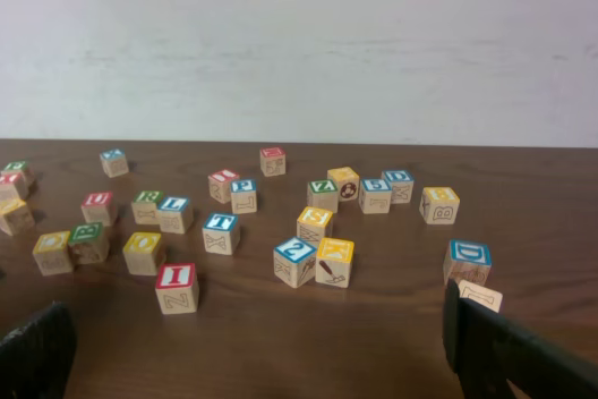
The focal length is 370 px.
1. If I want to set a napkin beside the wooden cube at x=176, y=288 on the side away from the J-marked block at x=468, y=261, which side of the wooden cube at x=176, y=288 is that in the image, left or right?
Left.
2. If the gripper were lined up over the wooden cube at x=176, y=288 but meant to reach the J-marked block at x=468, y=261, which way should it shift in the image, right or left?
Right.
